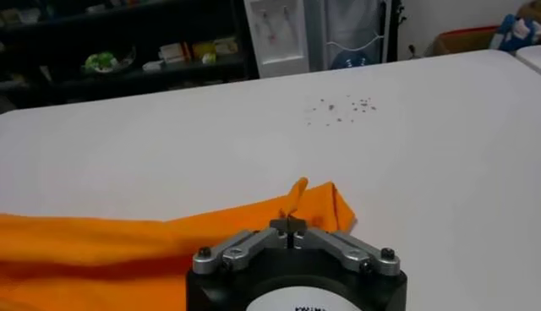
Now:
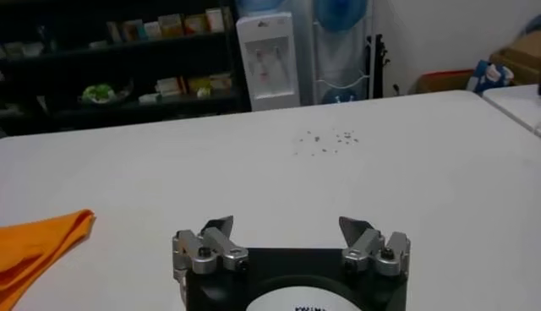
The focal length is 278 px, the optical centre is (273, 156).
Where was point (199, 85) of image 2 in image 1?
[204, 51]
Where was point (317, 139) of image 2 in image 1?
[331, 107]
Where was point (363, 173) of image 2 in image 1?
[382, 145]
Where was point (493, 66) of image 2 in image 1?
[521, 21]
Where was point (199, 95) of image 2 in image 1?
[204, 62]
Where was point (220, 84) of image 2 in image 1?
[225, 49]
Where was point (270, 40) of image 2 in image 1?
out of view
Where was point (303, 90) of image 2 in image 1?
[313, 53]
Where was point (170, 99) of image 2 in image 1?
[174, 66]
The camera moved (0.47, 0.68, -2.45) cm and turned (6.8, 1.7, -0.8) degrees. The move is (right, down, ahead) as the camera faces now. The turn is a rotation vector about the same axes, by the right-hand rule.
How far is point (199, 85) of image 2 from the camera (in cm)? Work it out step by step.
In image 1: (204, 51)
Lens distortion: small
Without the rotation = (204, 51) rotated by (-6.8, -1.7, 0.8) degrees = (199, 86)
Parallax in y = 86 - 85 = 1 px, too small to triangulate
Depth ≈ 190.1 cm
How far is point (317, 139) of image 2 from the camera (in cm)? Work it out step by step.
In image 1: (331, 107)
Lens distortion: small
Without the rotation = (331, 107) rotated by (-6.8, -1.7, 0.8) degrees = (322, 141)
Parallax in x = 322 - 317 = 5 px, too small to triangulate
Depth ≈ 51.4 cm
